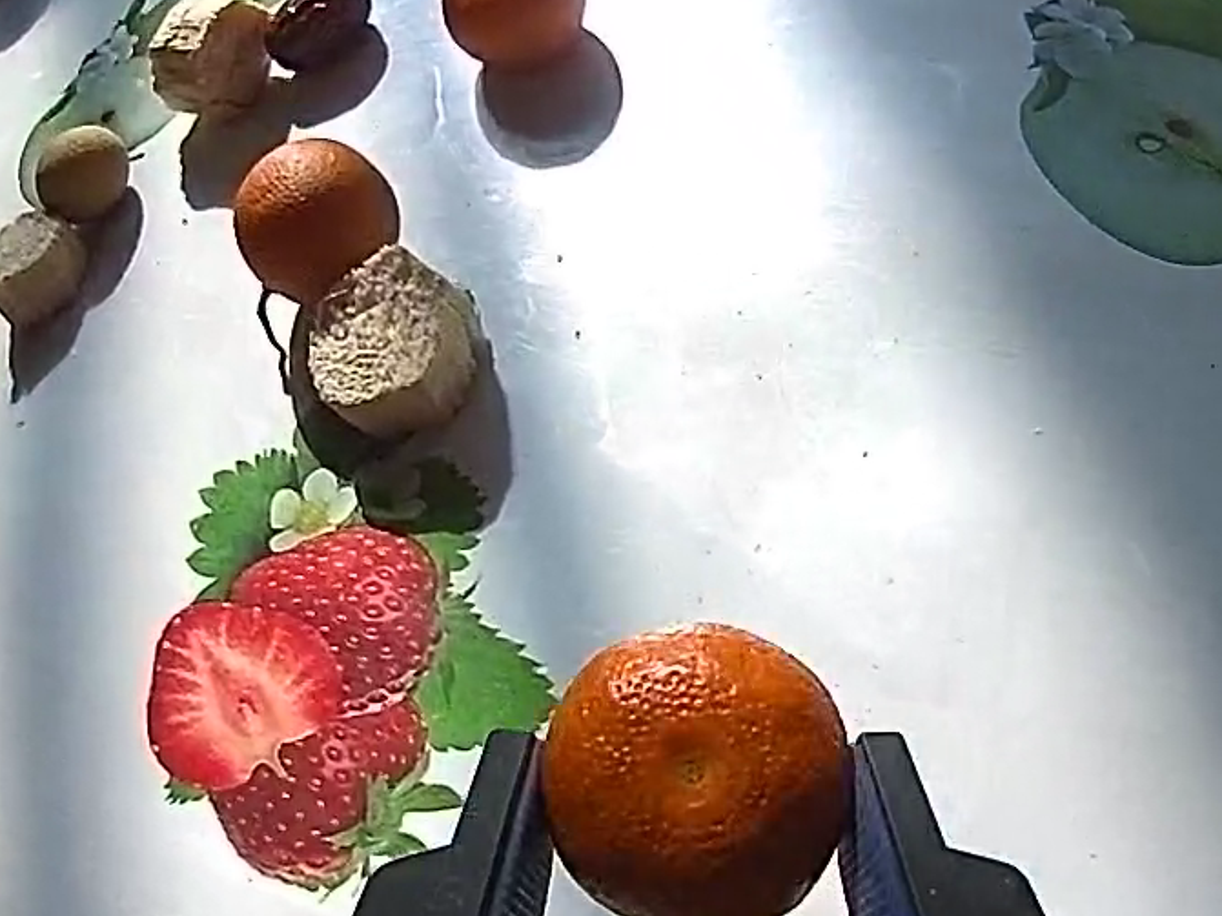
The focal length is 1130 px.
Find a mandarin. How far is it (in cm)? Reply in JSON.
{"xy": [698, 780], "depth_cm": 10.4}
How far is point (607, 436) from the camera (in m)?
0.185
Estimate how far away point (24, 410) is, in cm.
22.3
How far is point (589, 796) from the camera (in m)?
0.107
